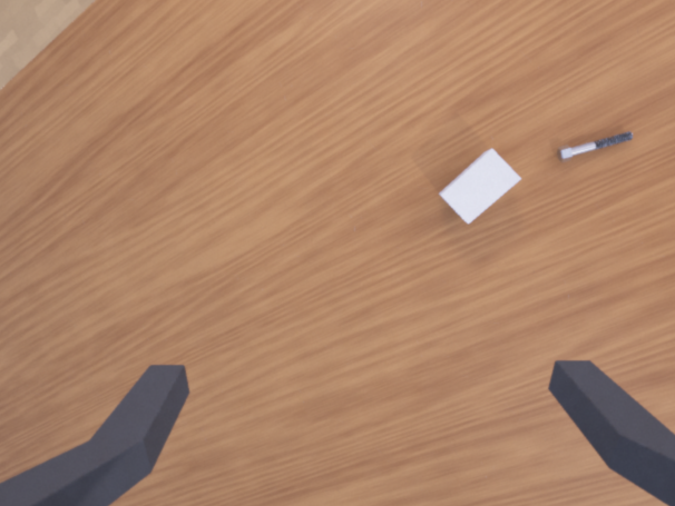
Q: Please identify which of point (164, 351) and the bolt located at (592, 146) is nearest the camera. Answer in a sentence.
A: Point (164, 351) and the bolt located at (592, 146) differ in depth, and the closer of them is the bolt located at (592, 146).
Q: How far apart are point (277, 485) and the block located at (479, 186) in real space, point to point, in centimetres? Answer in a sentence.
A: The straight-line distance between point (277, 485) and the block located at (479, 186) is 43.7 centimeters.
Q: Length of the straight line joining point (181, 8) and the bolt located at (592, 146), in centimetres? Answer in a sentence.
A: In the real scene, point (181, 8) and the bolt located at (592, 146) are separated by 42.9 centimeters, point to point.
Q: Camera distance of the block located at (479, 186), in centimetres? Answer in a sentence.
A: From the lens, the block located at (479, 186) is about 33.2 centimeters away.
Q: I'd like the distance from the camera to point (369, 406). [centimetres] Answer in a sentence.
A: From the viewpoint of this photo, point (369, 406) is 43.7 centimeters away.
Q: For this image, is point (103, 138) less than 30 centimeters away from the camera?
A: no
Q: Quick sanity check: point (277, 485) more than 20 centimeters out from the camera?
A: yes
